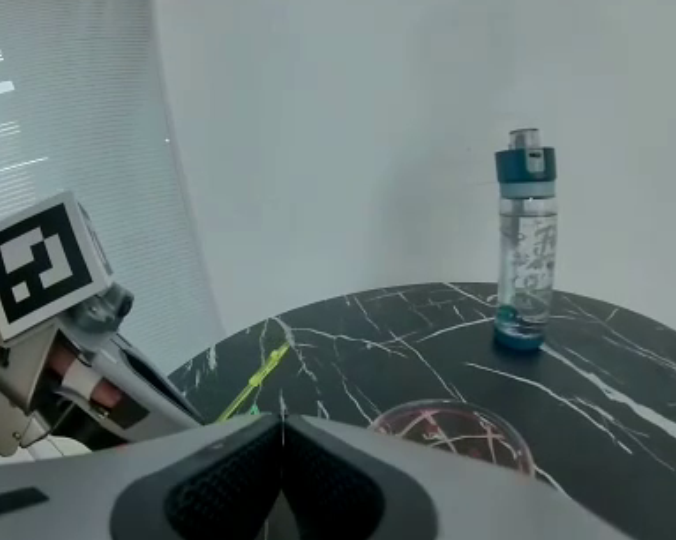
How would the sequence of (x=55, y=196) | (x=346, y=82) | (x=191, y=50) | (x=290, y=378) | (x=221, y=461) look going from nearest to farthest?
(x=221, y=461) → (x=55, y=196) → (x=290, y=378) → (x=346, y=82) → (x=191, y=50)

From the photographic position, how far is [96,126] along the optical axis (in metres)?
0.716

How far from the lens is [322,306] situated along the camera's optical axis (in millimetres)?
550

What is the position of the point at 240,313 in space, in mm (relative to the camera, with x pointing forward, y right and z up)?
(1138, -438, -197)

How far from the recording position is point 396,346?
371mm

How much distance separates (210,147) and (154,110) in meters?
0.375

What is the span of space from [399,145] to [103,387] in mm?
726

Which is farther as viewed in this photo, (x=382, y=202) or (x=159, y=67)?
(x=159, y=67)

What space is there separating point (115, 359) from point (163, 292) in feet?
3.503

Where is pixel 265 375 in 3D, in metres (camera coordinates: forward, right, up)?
(0.334, -0.095, -0.143)

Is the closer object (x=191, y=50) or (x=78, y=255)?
(x=78, y=255)

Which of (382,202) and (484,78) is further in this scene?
(382,202)

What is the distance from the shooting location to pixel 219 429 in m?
0.083

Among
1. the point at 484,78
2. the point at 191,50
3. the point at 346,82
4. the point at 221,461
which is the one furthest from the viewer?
the point at 191,50

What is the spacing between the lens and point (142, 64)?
32.23 inches

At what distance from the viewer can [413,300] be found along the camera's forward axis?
0.511m

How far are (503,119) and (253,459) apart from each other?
709mm

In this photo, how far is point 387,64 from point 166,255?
1.069 metres

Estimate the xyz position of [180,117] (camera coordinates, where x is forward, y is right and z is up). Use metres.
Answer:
(0.940, -0.654, 0.681)

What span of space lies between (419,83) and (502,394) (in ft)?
2.163

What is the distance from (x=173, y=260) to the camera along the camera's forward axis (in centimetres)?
103.0

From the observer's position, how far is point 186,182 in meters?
1.041

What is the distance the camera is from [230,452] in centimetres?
6.7
